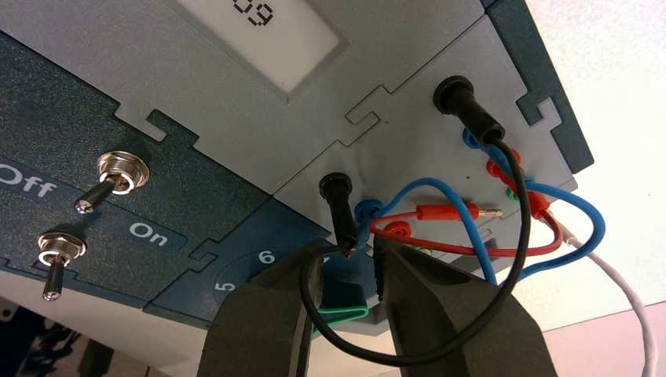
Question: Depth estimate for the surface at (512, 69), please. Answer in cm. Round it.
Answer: Roughly 12 cm.

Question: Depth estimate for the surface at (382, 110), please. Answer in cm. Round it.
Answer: Roughly 12 cm.

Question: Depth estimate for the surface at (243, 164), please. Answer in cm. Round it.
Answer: Roughly 13 cm.

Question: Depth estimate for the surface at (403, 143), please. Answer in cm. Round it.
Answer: Roughly 13 cm.

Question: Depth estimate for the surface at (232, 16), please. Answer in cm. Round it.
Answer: Roughly 9 cm.

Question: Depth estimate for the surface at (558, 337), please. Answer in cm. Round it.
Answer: Roughly 51 cm.

